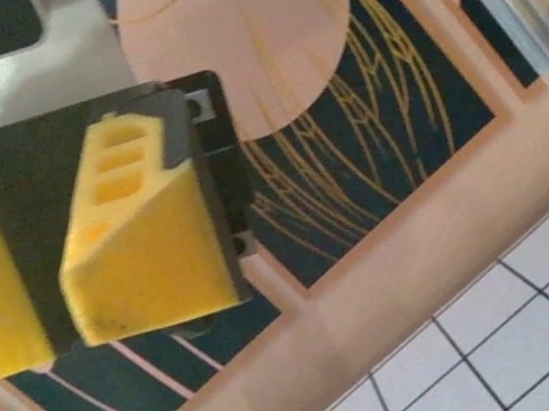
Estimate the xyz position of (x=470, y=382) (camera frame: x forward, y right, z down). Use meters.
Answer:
(0.584, 0.189, 0.171)

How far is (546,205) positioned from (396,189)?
19.2 centimetres

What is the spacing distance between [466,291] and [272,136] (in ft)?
0.942

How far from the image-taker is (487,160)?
0.747 m

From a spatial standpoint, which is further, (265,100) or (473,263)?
(473,263)

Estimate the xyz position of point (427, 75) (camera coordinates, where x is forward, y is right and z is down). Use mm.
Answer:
(722, 177, -149)

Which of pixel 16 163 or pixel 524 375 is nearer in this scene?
pixel 16 163

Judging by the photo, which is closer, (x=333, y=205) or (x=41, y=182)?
(x=41, y=182)

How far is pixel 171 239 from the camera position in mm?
123

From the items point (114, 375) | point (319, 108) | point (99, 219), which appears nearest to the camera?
point (99, 219)

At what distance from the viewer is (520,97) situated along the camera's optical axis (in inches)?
28.84

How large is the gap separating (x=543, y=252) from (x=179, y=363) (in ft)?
1.487

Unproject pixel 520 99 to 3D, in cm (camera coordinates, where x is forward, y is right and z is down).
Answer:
(73.3, 29.0, -12.5)

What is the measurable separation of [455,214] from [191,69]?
1.183ft

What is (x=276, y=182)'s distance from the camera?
738 mm

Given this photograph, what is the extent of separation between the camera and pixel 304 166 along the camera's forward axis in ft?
2.416

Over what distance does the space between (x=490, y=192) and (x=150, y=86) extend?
2.130 feet

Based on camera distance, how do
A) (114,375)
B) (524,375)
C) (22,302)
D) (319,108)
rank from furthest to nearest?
(114,375) → (319,108) → (524,375) → (22,302)

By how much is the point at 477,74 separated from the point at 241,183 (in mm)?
604

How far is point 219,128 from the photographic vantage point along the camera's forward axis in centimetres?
19.6

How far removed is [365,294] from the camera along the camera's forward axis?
77.5 centimetres

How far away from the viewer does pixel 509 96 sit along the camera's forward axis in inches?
28.80

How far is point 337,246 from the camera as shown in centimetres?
75.9
